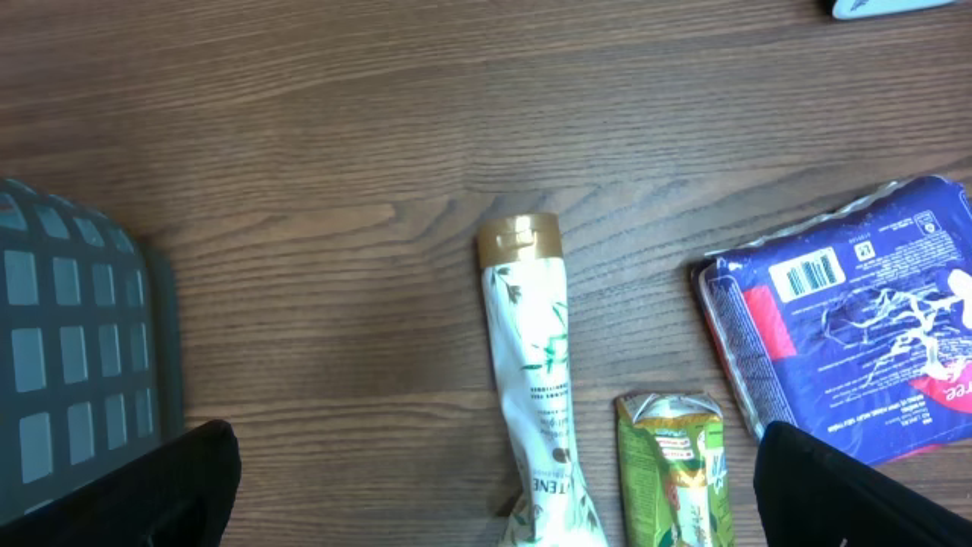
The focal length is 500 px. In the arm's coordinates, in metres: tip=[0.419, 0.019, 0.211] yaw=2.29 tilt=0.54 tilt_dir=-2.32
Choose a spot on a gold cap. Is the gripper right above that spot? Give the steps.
Gold cap: at (518, 237)
Spot straight below the gripper: (506, 365)
Offset right in the picture: about 0.007 m
Offset up in the picture: about 0.068 m
Picture right, in the arm's axes = (cos(yaw), sin(yaw)) = (cos(2.29), sin(2.29)) = (-0.659, 0.752)
Picture up, in the arm's axes = (-sin(yaw), cos(yaw)) = (-0.752, -0.659)
Move = offset right * picture right + offset up * picture up = 0.007 * (-0.659, 0.752) + 0.068 * (-0.752, -0.659) = (-0.056, -0.040) m
New position = tip + move = (0.419, 0.019) + (-0.056, -0.040) = (0.363, -0.021) m
Length of the move = sqrt((-0.056)^2 + (-0.040)^2) = 0.069 m
Lined up (within 0.02 m)? 0.069 >= 0.02, so no
